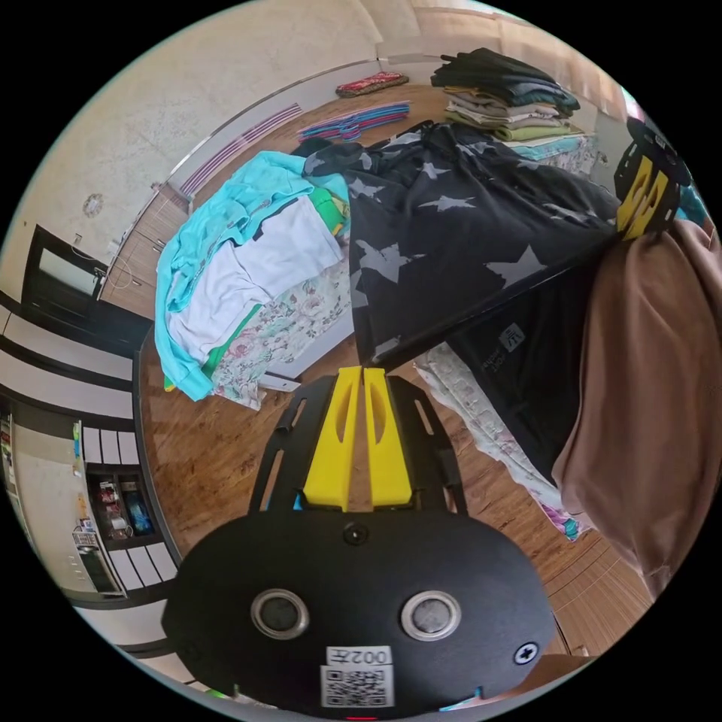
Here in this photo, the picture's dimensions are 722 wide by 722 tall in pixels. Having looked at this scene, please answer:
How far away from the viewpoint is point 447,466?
0.068m

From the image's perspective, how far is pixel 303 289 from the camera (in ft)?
1.687

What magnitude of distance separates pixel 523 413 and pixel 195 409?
190.7cm

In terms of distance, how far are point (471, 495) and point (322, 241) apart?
1012mm

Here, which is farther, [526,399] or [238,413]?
[238,413]

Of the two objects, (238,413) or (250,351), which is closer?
(250,351)

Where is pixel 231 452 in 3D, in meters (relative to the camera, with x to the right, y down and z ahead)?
(-0.840, 0.539, 1.127)

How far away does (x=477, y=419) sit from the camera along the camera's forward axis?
0.992ft

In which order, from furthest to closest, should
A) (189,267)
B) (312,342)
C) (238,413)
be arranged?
(238,413), (312,342), (189,267)

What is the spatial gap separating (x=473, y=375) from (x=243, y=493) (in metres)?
1.403

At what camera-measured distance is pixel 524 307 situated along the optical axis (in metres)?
0.173

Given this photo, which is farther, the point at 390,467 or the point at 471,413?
the point at 471,413

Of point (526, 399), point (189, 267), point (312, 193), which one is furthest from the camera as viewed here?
point (189, 267)

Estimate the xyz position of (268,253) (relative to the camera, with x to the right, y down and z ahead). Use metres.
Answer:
(-0.209, -0.247, 0.398)

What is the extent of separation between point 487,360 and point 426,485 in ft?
0.658

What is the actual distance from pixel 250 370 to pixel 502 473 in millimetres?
1052

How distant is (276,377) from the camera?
0.856 m

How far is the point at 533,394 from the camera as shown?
0.168m

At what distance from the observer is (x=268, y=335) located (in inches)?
22.69

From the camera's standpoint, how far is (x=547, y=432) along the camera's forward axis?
0.157 meters

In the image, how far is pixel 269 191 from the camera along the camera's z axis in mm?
403

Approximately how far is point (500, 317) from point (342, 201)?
0.391 m

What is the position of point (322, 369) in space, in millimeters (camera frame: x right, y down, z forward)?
(-204, 11, 1030)
